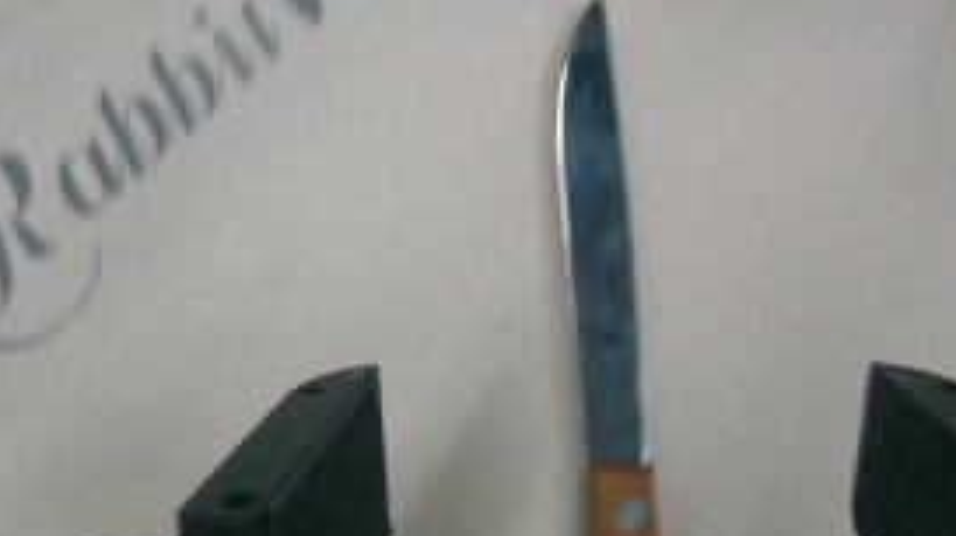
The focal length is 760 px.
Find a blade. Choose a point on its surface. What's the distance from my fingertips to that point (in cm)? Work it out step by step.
Where the fingertips would meet: pixel (628, 411), depth ≈ 11.4 cm
Blade: pixel (593, 173), depth ≈ 17.0 cm
Ahead = object depth - fingertip depth = 17.0 - 11.4 = 5.6 cm
Right of the fingertips ≈ -0.3 cm
Down from the fingertips ≈ -4.9 cm
Straight-line distance = √(ahead² + right² + down²) = √(5.6² + (-0.3)² + (-4.9)²) = 7.4 cm
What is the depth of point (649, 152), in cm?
17.8
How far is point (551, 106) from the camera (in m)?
0.174
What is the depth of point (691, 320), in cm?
17.2
